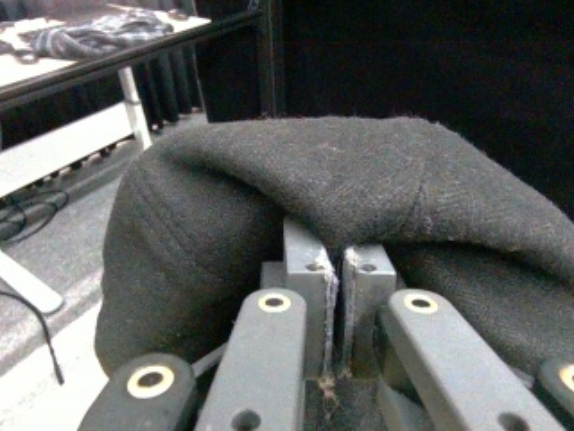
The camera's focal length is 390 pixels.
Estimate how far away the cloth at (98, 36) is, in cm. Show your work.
Physical span ≈ 36.5 cm
Edges: (36, 51), (163, 22)
Apparent span = √((163 - 36)² + (51 - 22)²) = 130 px
Depth = focal length · physical span / apparent span = 390 · 36.5 / 130 = 109.5 cm
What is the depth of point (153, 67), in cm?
214.5
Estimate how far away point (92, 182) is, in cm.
194.9
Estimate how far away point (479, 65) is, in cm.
116.1
